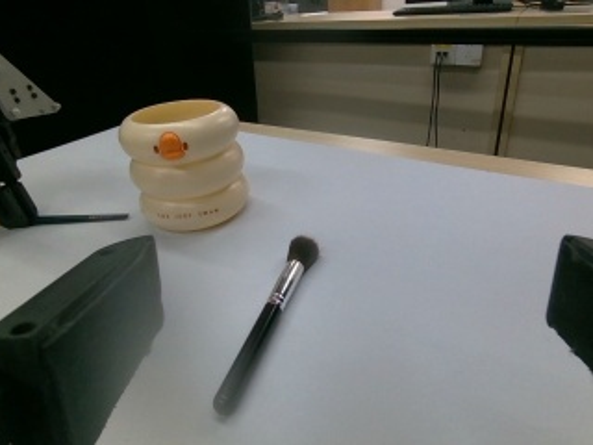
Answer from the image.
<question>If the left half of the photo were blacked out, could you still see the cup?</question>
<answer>No</answer>
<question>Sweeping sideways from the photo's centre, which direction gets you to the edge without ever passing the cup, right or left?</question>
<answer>Right</answer>
